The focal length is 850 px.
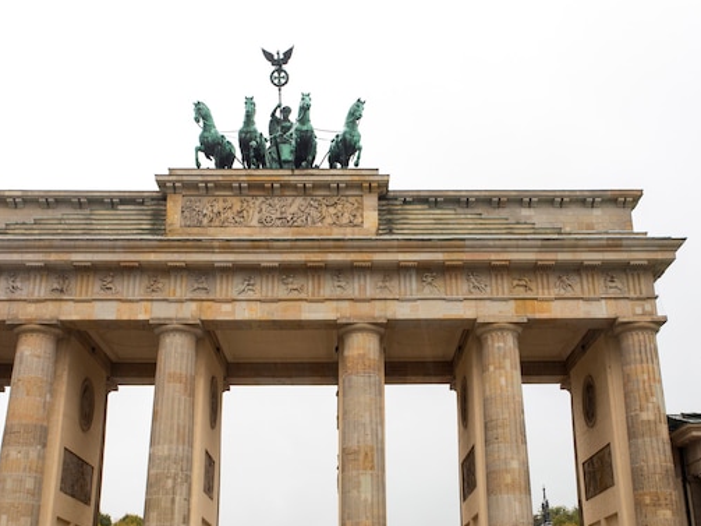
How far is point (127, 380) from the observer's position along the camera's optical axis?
33.8 meters

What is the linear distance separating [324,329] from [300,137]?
6.88 m

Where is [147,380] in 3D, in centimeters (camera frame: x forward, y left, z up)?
(3381, 801, -461)

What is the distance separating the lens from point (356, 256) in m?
27.3

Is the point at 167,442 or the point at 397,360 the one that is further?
the point at 397,360

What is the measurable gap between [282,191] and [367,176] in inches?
115

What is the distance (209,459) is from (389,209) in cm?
1078

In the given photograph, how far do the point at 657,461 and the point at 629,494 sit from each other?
159cm

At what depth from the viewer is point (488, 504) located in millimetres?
25743

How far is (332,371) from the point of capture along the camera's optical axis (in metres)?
34.6

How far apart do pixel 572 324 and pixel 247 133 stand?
1311 cm

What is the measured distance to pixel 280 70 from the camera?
33.1m

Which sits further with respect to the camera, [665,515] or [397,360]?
[397,360]

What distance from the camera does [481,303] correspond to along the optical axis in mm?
27346

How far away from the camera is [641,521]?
2527cm

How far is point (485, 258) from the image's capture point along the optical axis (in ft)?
89.4

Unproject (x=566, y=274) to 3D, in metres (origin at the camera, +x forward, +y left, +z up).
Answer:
(27.73, -7.04, -0.36)

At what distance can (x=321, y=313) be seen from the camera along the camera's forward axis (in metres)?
27.2

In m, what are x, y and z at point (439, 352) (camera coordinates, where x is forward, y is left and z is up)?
(32.84, -3.44, -3.43)

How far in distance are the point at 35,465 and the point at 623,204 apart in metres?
21.1

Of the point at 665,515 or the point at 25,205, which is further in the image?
the point at 25,205
